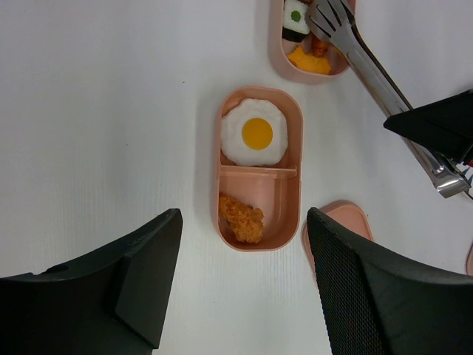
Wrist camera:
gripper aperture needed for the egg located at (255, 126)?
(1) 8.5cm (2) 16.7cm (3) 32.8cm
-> (1)
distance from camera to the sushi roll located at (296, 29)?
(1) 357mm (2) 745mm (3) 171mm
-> (1)
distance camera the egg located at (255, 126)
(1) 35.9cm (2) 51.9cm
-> (1)
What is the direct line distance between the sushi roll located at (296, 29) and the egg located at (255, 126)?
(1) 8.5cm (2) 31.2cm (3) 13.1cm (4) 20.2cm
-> (3)
